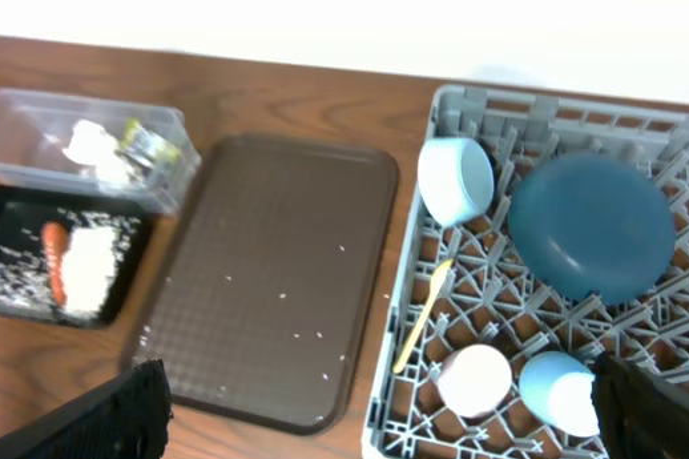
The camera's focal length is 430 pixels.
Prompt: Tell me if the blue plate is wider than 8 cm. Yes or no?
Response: Yes

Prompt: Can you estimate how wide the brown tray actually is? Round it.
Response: 30 cm

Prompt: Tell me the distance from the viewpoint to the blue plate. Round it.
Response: 49 cm

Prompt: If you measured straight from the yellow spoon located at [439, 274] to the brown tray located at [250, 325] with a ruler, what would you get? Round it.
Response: 25 cm

